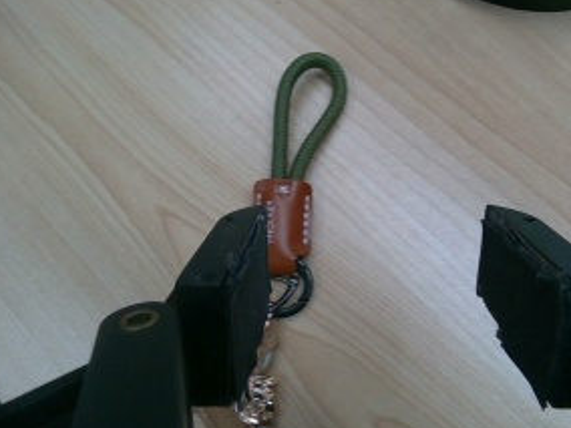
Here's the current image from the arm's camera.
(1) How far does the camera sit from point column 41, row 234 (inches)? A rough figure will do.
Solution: about 8 inches
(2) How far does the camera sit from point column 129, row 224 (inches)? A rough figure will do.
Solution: about 8 inches
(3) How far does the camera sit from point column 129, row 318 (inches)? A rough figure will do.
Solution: about 3 inches
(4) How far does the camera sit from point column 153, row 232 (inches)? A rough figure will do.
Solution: about 8 inches
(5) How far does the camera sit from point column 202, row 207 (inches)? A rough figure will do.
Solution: about 8 inches
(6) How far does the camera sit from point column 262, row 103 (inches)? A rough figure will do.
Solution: about 8 inches
